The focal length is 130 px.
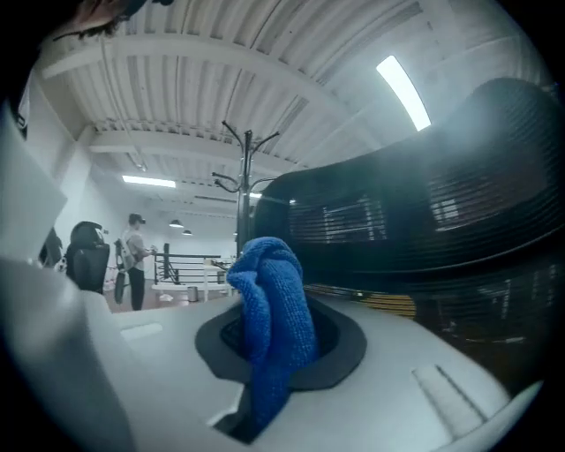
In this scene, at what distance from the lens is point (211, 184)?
3.631m

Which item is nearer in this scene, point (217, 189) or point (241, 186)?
point (241, 186)

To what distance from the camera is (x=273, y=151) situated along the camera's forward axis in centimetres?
243.9

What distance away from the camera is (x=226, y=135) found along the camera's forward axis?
6.324 feet

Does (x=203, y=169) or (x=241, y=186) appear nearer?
(x=241, y=186)

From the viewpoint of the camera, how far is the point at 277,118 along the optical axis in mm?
1693

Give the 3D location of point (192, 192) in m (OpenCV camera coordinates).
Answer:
(-2.785, -0.972, 3.524)

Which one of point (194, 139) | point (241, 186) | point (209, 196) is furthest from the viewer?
point (209, 196)

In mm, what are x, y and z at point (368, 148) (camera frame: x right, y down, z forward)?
(1633, -1461, 2126)

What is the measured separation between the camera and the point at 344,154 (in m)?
2.400

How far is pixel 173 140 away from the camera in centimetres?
162.6

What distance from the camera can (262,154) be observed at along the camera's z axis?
2.443 meters

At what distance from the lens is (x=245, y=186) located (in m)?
0.569

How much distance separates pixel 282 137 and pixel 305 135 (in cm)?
41.4

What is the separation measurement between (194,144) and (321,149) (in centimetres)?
232.0

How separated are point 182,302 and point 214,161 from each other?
294.0 cm

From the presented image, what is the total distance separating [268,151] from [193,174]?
215.2 centimetres
